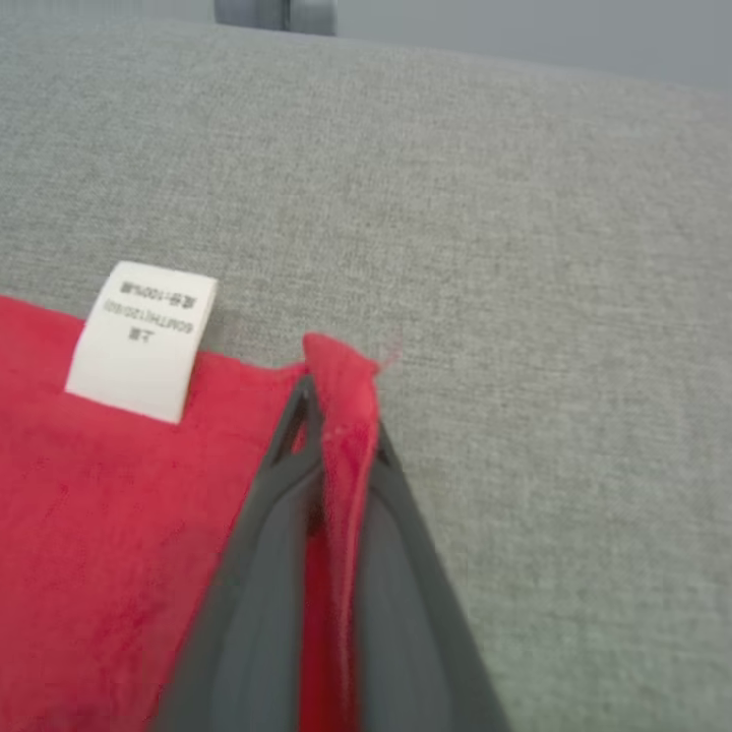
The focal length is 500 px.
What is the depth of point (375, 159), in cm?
15.2
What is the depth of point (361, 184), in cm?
14.6
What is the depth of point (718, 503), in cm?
10.4
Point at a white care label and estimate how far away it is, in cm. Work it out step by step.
Location: (143, 341)
Endpoints: (121, 408), (161, 267)
Size in pixels = √((161 − 121)² + (408 − 267)²) = 147 px
Actual size ≈ 3.1 cm
Distance = focal length × actual size ÷ size in pixels = 500 × 3.1 ÷ 147 = 10.5 cm
